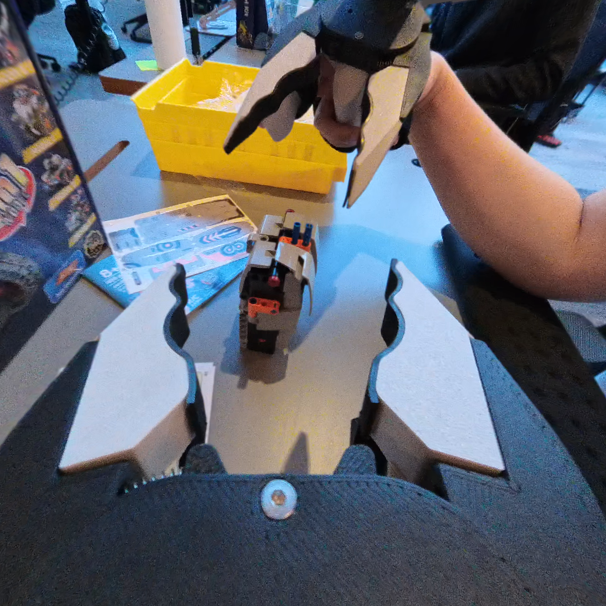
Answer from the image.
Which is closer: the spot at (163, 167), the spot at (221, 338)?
the spot at (221, 338)
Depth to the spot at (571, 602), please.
47 millimetres
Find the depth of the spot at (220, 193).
430 millimetres
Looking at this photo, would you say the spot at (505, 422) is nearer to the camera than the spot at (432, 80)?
yes
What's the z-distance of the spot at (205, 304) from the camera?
307 millimetres
